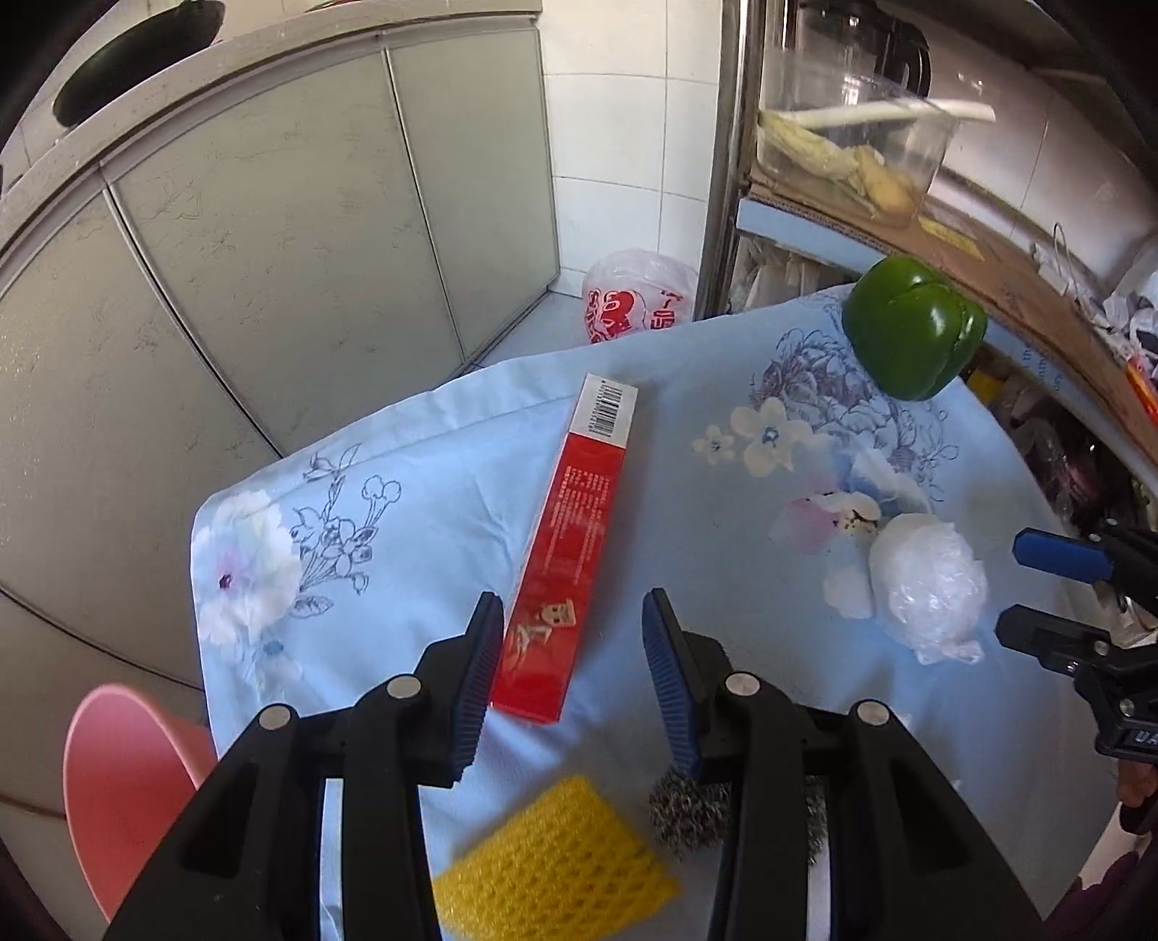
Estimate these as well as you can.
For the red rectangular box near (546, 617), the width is 2.2 cm.
